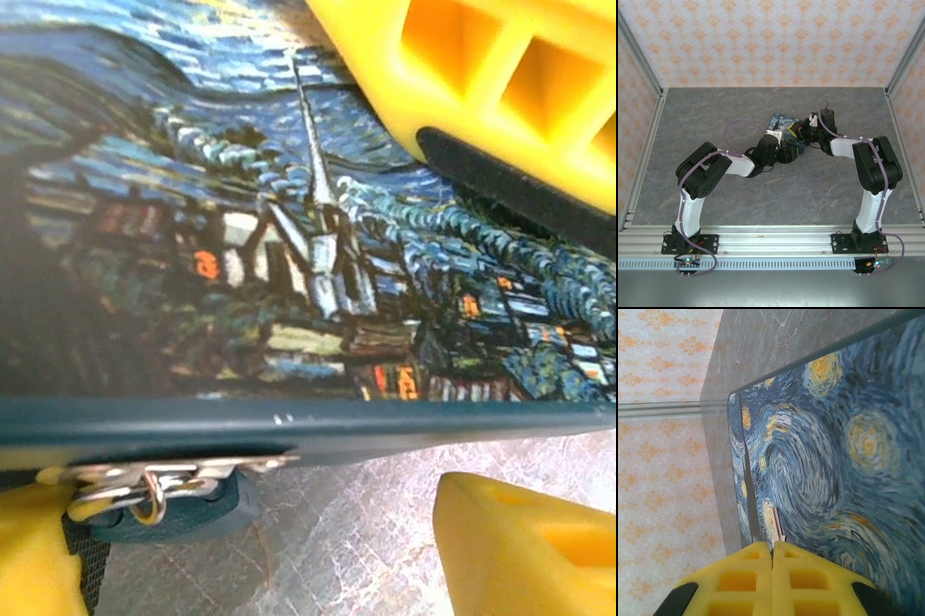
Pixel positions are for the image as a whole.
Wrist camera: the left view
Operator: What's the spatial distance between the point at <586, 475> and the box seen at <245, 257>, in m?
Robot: roughly 0.20 m
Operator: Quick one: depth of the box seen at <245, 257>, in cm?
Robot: roughly 5 cm
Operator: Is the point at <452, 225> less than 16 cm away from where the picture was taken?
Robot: yes
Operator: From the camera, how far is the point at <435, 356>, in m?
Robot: roughly 0.05 m
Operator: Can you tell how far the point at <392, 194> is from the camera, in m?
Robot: roughly 0.06 m
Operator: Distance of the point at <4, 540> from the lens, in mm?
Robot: roughly 64 mm
